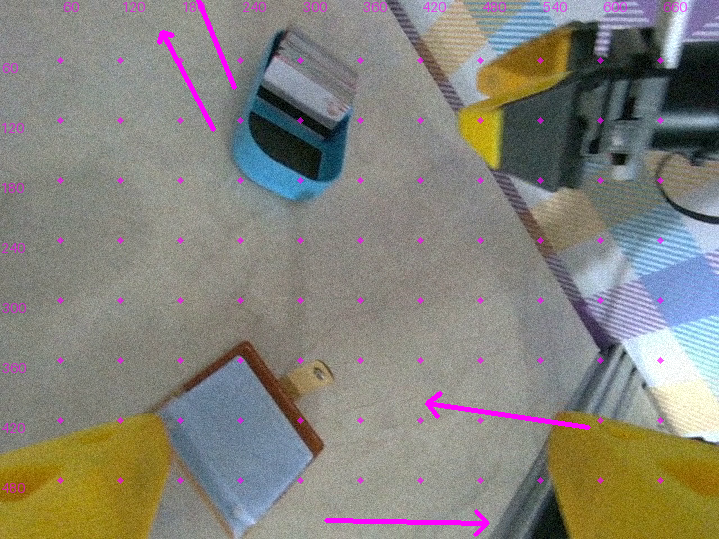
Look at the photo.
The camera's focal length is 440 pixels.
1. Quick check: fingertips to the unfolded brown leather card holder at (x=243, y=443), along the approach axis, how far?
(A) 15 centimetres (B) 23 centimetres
(A) 15 centimetres
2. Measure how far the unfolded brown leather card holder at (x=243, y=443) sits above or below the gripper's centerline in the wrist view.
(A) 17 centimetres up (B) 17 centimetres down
(B) 17 centimetres down
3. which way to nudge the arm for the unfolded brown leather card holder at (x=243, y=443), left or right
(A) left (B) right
(A) left
